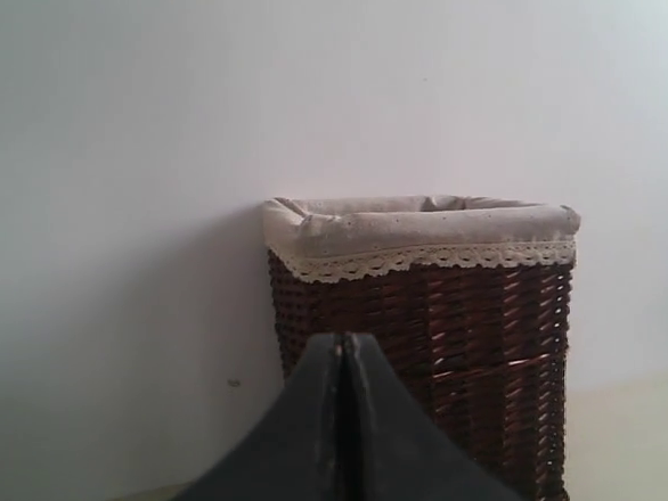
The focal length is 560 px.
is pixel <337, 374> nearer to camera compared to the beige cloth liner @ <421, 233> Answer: Yes.
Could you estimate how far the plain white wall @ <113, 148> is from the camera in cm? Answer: Around 65.0 centimeters.
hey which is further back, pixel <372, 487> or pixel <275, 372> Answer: Pixel <275, 372>.
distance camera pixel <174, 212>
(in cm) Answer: Around 68.7 centimeters.
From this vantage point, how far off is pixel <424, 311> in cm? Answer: Around 54.9 centimeters.
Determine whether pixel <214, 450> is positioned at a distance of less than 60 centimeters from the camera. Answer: No.
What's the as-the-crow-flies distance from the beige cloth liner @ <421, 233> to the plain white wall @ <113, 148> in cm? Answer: Around 37.2 centimeters.
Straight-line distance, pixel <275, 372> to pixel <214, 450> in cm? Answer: Around 12.6 centimeters.
